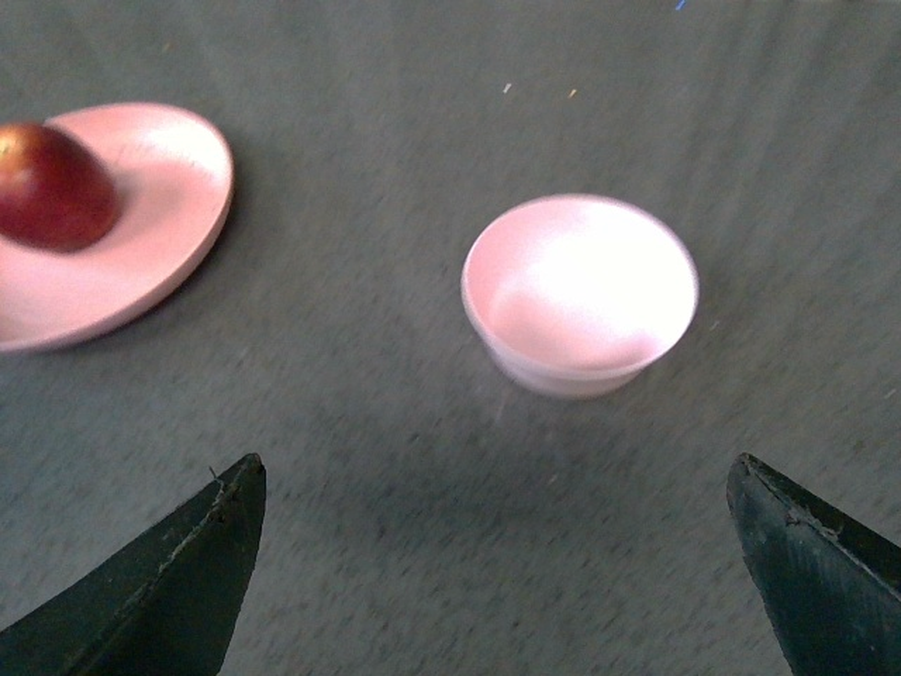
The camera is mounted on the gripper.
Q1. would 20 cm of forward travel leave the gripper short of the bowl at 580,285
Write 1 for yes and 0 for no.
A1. 1

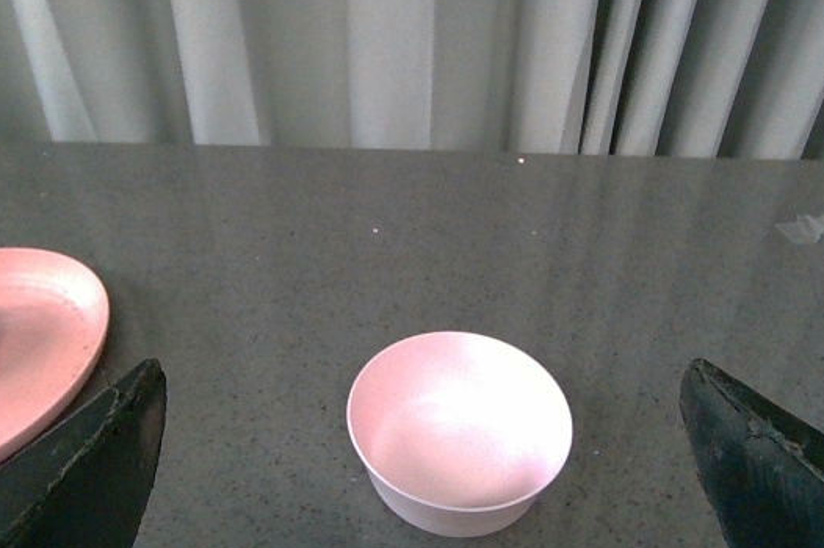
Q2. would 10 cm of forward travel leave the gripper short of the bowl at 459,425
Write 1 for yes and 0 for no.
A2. 1

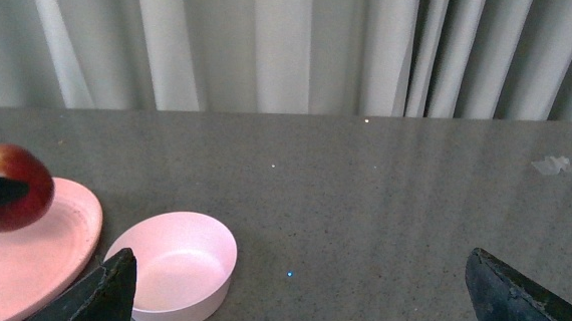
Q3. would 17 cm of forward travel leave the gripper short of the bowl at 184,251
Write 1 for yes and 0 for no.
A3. 1

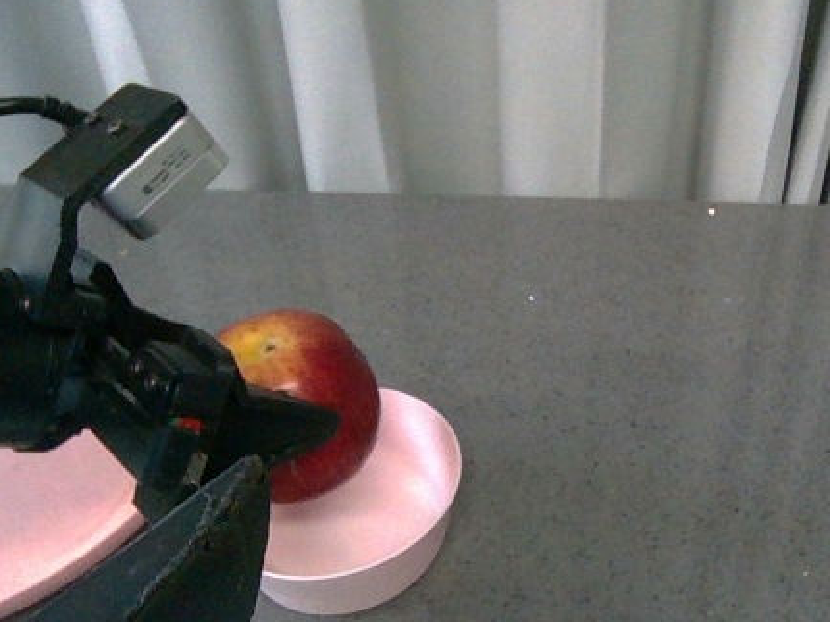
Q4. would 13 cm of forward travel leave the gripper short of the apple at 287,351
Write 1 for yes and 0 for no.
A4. 1

